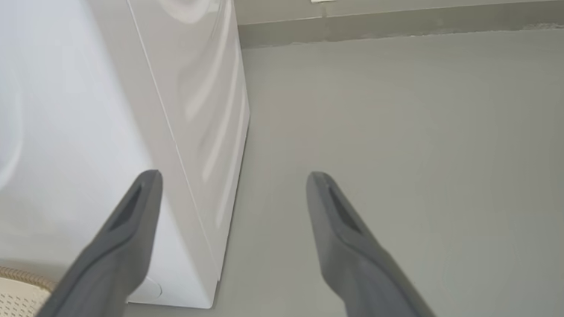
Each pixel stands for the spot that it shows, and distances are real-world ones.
<question>Work out how far the spot at pixel [275, 59] is from the spot at pixel [550, 280]. Tell me briefly.</question>
<answer>~77.0 centimetres</answer>
<question>Work out how far the spot at pixel [321, 293] is from the spot at pixel [249, 154]. Tell me briefly.</question>
<answer>~32.1 centimetres</answer>
<question>Work out how far the spot at pixel [352, 252] is from the spot at pixel [238, 315]. Tell me briefly.</question>
<answer>~46.6 centimetres</answer>
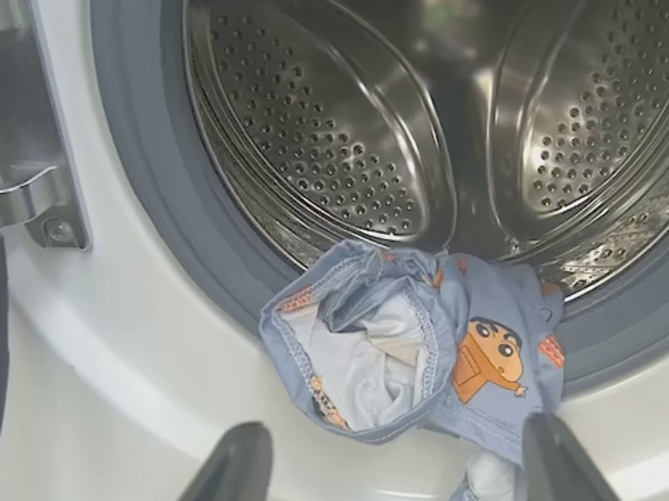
<question>Work out how far the spot at pixel [307, 461] is from the spot at pixel [584, 338]. Tell me briefly.</question>
<answer>~18.1 centimetres</answer>
<question>Work out how far the spot at pixel [511, 304] is from the spot at pixel [326, 417]. Tell me briefly.</question>
<answer>~13.0 centimetres</answer>
<question>Work out how far the spot at pixel [635, 441] is from the spot at pixel [597, 354]. Tell me briefly.</question>
<answer>~7.0 centimetres</answer>
